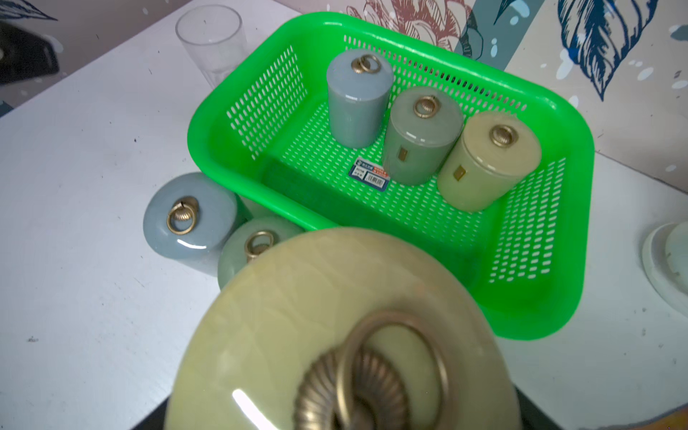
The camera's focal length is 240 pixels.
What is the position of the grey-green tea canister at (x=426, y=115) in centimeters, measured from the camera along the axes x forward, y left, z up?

(25.1, -8.6, 9.5)

